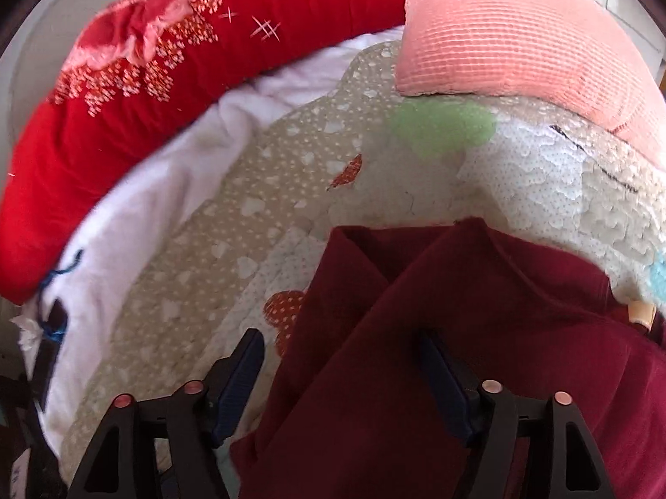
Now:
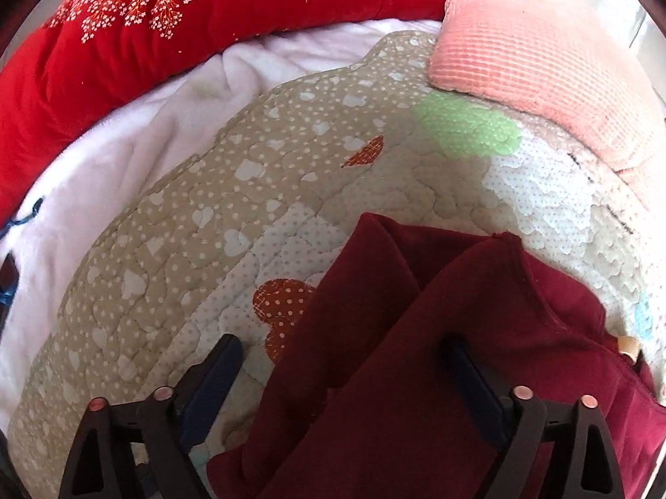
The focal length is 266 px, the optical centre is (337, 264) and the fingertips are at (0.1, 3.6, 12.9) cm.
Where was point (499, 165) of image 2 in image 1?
[473, 155]
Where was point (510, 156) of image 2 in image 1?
[485, 145]
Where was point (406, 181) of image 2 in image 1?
[384, 191]
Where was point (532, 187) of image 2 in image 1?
[511, 170]
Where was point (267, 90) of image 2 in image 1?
[260, 131]
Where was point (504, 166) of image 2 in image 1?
[479, 155]
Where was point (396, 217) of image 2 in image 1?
[375, 224]
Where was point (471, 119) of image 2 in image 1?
[443, 118]
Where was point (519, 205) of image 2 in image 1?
[499, 190]
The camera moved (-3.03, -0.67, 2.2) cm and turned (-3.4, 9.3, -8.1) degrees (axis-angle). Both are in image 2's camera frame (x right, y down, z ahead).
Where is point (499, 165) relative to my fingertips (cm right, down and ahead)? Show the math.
Same point in image 1: (473, 155)
Lens distortion: too large to triangulate
Depth ~ 15.3 cm
Right of the camera ~ 11.4 cm
Down from the camera ~ -7.1 cm
Offset = (right, down, depth) - fingertips = (11.4, -7.1, 15.3) - (0.1, 3.6, 12.9) = (11.3, -10.7, 2.4) cm
Would the fingertips close on that exact spot? no
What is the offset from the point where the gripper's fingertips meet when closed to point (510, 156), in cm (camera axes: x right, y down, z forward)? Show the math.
Same point in image 1: (485, 145)
Lens distortion: too large to triangulate
Depth ~ 15.4 cm
Right of the camera ~ 12.8 cm
Down from the camera ~ -8.0 cm
Offset = (right, down, depth) - fingertips = (12.8, -8.0, 15.4) - (0.1, 3.6, 12.9) = (12.7, -11.6, 2.5) cm
Would the fingertips close on that exact spot? no
